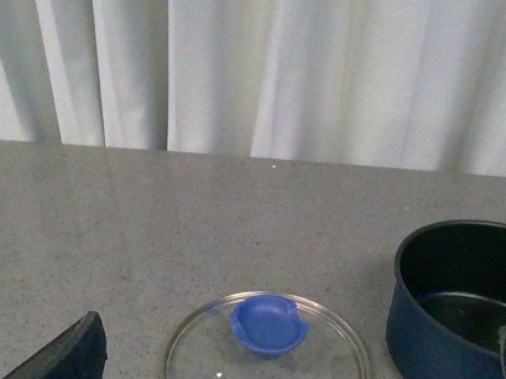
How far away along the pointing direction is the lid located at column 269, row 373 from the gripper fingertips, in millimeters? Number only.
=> 209
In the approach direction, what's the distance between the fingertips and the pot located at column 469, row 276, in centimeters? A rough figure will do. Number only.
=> 30
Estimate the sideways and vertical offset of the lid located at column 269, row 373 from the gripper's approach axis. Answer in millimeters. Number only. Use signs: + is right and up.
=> (5, -229)
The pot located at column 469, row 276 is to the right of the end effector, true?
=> yes
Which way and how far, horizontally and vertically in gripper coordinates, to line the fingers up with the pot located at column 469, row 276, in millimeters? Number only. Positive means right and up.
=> (198, -203)
